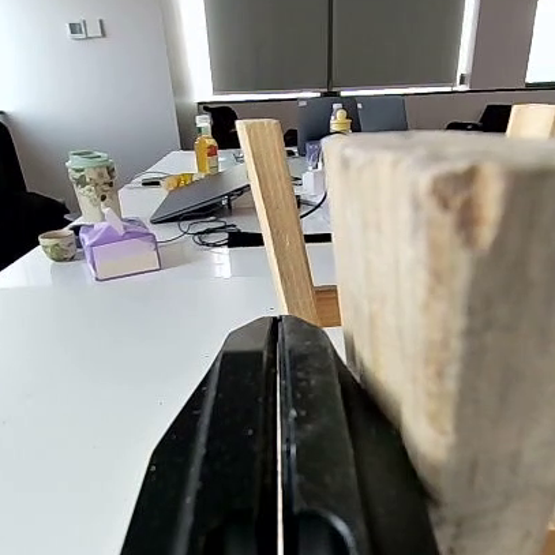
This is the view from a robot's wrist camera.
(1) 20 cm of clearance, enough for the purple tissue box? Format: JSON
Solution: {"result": true}
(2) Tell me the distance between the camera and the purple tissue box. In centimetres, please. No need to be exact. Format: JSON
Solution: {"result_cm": 61}
